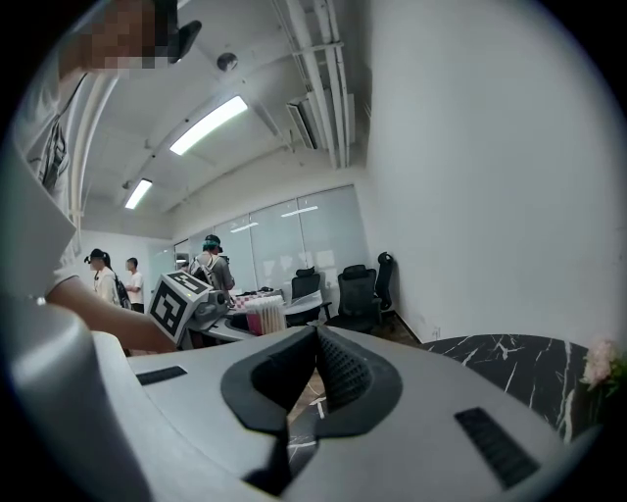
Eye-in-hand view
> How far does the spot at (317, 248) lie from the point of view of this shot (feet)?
9.2 ft.
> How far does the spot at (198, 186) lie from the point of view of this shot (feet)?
10.5 ft.
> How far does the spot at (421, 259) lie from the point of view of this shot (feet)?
3.9 ft.
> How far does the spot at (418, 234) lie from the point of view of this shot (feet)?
3.9 ft.
